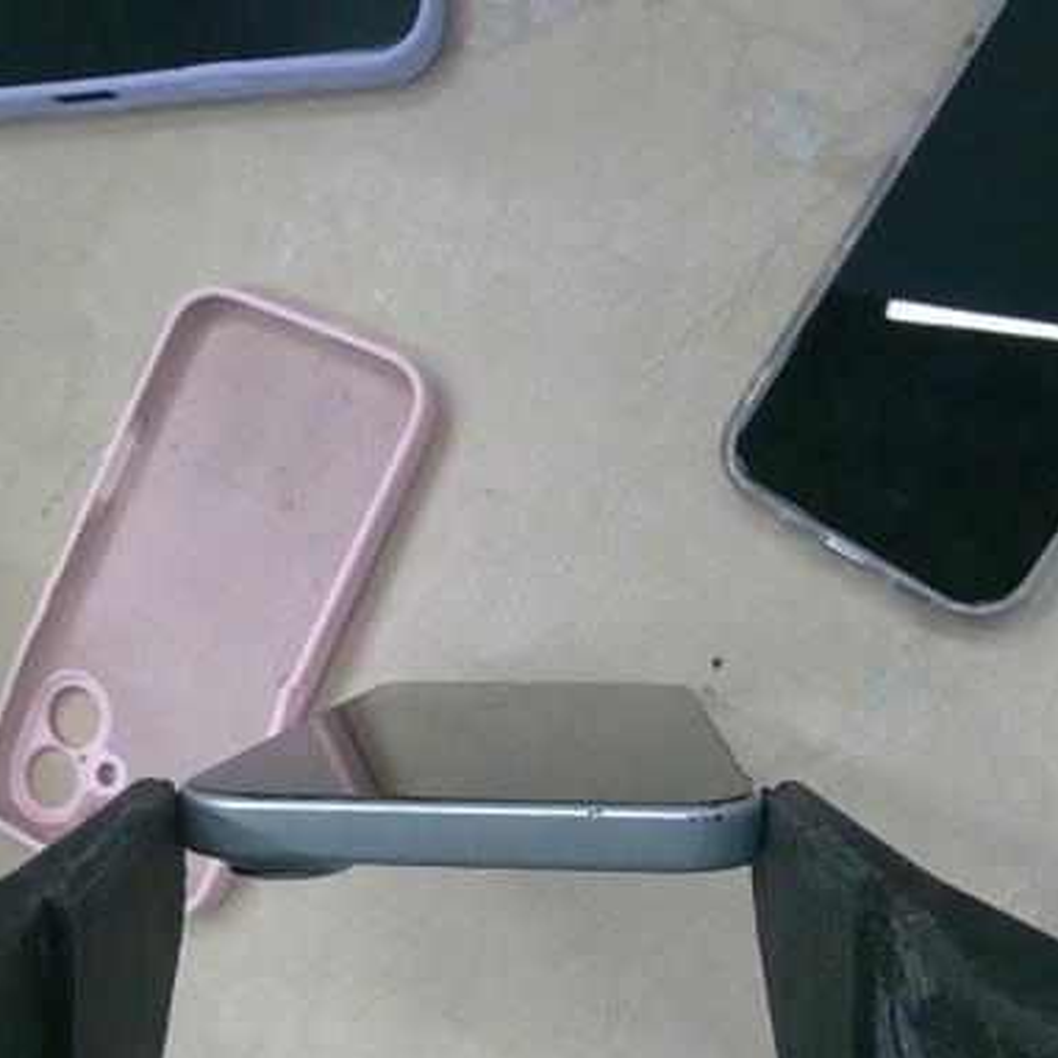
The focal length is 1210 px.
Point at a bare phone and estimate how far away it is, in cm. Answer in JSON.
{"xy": [442, 806], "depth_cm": 13.8}
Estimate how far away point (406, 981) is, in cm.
29.1
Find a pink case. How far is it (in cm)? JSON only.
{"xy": [270, 437], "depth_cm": 30.8}
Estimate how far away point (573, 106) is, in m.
0.292
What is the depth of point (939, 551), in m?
0.255
